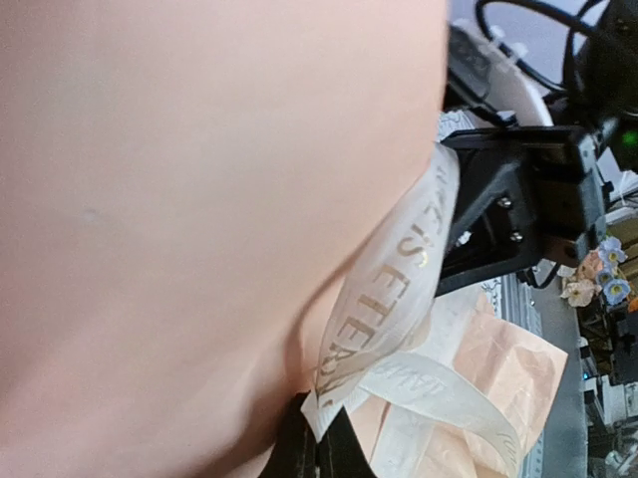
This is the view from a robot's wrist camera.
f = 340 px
Compute the depth of point [564, 196] in camera coordinates. Measure in centimetres.
Answer: approximately 12.7 centimeters
If I'm looking through this camera, how far away is point [327, 452] (centimetres)?
Answer: approximately 6.3 centimeters
Point [486, 61] from point [320, 429], distance (centimetres)?
Answer: approximately 15.3 centimeters
If I'm looking through this camera, how far away is point [522, 123] (centimetres)?
Answer: approximately 14.0 centimeters
Need depth of point [486, 61] from the camera. Measure in centimetres.
Answer: approximately 12.4 centimeters
Does point [320, 429] sit beyond the 5.3 centimeters mark from the camera?
Answer: yes
distance from camera to point [400, 304] (centimetres)?
Answer: approximately 8.4 centimeters
How far does point [454, 126] lie from the point of view of this shot (centimetres)?
Answer: approximately 40.7 centimeters
